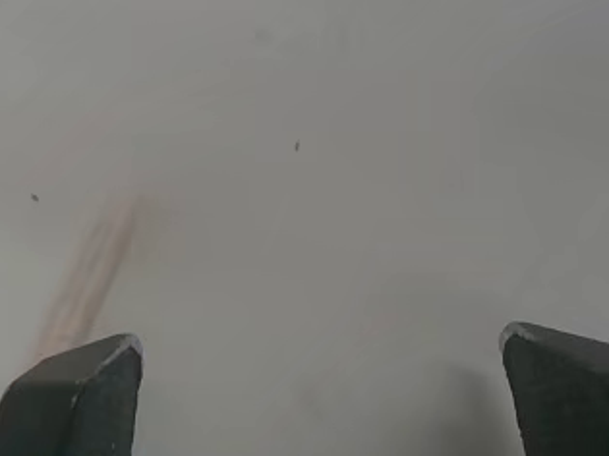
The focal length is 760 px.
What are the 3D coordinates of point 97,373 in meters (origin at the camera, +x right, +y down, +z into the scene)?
(-0.020, 0.014, 0.073)

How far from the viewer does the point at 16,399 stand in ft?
0.22

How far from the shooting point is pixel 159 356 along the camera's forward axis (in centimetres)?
10.5

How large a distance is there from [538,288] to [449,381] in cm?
2.3

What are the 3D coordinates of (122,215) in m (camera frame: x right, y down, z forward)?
(-0.029, -0.002, 0.121)

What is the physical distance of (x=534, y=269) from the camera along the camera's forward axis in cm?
12.0

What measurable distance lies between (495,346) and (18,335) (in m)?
0.07

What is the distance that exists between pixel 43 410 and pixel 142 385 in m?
0.04

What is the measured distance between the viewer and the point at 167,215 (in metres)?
0.12

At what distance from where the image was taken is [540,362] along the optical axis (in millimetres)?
86

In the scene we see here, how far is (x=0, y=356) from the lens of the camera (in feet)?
0.34

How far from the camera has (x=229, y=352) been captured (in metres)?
0.11

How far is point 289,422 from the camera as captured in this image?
0.10 meters

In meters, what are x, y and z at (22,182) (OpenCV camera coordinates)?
(-0.047, -0.008, 0.124)

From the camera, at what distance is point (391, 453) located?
9.9cm

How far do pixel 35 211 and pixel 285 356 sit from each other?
4.8cm
